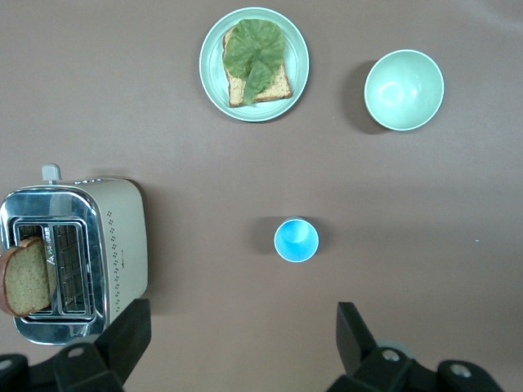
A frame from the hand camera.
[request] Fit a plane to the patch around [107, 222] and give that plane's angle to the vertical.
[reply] 3°
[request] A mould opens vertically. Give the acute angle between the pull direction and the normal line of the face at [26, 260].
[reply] 69°
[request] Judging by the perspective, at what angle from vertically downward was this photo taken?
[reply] 7°
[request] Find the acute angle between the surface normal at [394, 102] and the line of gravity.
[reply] 2°
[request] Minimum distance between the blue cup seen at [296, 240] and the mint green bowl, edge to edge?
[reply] 0.225 m
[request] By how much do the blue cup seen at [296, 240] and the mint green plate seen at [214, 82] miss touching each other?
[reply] 0.189 m
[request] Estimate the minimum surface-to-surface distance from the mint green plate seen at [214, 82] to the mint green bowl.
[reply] 0.101 m
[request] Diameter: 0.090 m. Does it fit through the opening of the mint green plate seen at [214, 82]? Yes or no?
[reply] Yes
